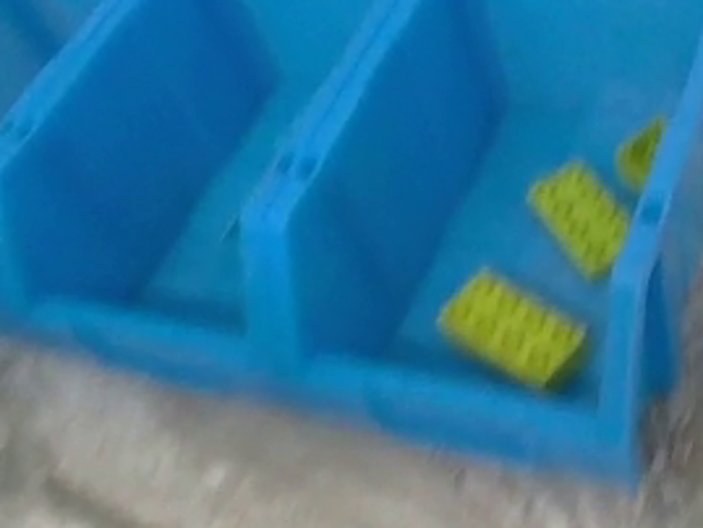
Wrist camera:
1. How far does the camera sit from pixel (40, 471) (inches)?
20.2 in.
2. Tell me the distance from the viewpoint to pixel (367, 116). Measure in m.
0.444 m from the camera.
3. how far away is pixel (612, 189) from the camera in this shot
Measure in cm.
It's 50.5 cm away.
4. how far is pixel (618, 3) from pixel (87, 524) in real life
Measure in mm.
roughly 349 mm
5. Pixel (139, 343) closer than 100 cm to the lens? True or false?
True
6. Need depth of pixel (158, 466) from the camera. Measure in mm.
It's about 491 mm away.
